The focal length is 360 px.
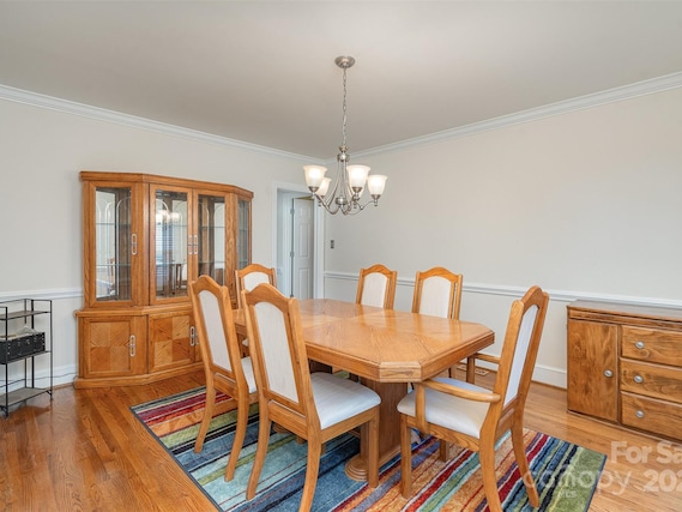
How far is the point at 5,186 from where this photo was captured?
2881mm

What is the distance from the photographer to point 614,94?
268 cm

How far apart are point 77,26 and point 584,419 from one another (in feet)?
13.2

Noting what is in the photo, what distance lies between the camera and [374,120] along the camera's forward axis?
340 cm

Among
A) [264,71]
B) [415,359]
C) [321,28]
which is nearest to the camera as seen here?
[415,359]

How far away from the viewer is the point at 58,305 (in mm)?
3151

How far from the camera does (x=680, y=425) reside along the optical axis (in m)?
2.15

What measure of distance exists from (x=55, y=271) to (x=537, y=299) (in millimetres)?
3645

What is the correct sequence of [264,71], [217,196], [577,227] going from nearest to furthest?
[264,71] < [577,227] < [217,196]

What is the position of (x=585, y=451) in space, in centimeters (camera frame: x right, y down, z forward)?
(147, 117, 212)

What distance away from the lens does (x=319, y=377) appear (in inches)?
81.3

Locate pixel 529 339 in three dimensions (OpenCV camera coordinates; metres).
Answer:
(0.88, 0.39, 1.65)

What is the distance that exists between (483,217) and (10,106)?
4115 millimetres

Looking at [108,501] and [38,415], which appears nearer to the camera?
[108,501]

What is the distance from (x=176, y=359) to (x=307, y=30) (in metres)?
2.92

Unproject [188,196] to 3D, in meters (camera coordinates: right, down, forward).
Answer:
(-1.43, -0.56, 3.43)

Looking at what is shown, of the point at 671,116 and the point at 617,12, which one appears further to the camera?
the point at 671,116

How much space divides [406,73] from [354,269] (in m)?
2.69

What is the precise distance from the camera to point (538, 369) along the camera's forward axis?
10.4 feet

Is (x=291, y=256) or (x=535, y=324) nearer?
(x=535, y=324)

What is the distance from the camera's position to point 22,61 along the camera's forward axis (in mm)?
2412

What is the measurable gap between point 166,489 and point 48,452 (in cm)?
89

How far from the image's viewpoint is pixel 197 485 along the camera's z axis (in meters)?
1.86
